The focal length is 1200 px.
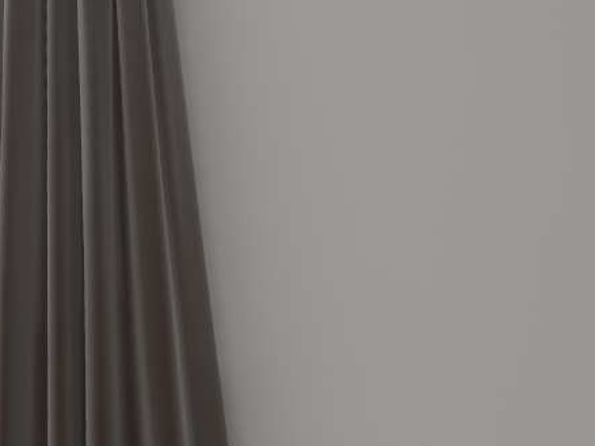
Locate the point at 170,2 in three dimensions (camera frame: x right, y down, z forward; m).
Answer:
(-0.23, -0.40, 2.17)

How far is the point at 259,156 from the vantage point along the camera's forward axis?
2.10 meters

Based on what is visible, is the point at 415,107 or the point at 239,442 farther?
the point at 415,107

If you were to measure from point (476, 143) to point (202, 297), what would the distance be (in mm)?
532

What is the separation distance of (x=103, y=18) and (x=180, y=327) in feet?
1.88

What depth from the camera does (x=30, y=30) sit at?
2.09m

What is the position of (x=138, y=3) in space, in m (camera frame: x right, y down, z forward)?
(-0.28, -0.39, 2.09)

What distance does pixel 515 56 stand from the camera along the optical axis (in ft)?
6.96

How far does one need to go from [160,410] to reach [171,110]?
1.77 ft

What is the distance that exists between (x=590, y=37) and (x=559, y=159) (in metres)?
0.24

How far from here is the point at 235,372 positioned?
6.46 feet

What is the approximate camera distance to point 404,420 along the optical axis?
1.92 metres

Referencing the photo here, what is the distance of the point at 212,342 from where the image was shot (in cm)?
195

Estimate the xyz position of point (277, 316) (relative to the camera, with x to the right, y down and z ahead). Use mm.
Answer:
(-35, 153, 1996)

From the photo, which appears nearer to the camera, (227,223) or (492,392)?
(492,392)

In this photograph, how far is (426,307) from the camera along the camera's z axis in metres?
1.98

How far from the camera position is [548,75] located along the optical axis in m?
2.10

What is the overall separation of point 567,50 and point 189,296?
78cm

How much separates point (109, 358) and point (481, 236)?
0.64 meters

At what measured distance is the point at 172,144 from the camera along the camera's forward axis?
2.05 meters

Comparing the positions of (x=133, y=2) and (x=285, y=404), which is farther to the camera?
(x=133, y=2)
